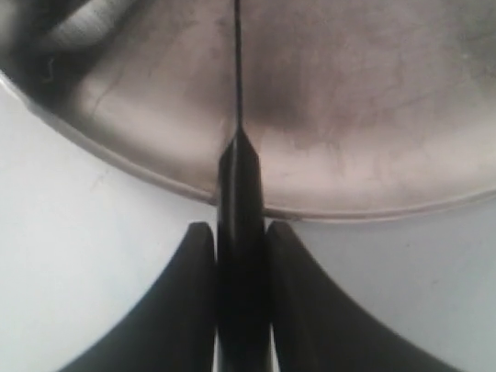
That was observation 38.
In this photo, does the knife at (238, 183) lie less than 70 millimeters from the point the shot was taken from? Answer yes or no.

no

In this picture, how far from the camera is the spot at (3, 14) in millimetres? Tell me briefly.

138 millimeters or so.

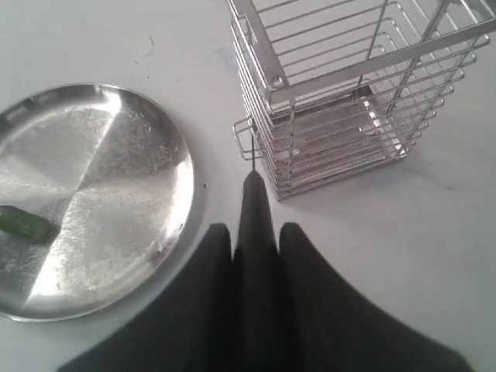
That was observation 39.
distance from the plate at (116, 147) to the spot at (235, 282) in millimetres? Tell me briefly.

roughly 416 millimeters

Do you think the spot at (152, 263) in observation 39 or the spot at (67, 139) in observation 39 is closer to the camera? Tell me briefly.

That would be the spot at (152, 263) in observation 39.

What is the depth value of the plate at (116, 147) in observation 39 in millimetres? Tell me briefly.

About 474 millimeters from the camera.

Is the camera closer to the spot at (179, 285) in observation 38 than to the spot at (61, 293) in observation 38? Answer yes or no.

yes

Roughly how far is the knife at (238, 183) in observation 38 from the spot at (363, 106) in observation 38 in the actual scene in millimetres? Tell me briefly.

approx 60 millimeters

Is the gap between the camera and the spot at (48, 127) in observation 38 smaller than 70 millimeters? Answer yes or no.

no

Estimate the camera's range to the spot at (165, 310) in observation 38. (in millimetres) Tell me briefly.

About 83 millimeters.

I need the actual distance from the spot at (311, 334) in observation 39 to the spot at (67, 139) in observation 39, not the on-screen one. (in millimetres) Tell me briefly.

It comes to 487 millimeters.

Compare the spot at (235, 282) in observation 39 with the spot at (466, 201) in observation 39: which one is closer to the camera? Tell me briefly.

That would be the spot at (235, 282) in observation 39.

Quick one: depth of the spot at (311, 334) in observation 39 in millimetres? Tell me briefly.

It's roughly 65 millimeters from the lens.

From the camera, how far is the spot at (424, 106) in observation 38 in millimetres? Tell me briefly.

I'd estimate 152 millimeters.

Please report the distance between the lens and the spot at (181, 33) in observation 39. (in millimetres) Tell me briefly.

Maybe 577 millimeters.

